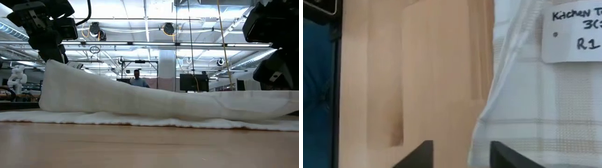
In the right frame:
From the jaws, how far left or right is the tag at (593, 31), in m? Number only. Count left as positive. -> -0.078
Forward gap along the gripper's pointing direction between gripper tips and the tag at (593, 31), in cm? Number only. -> 4.5
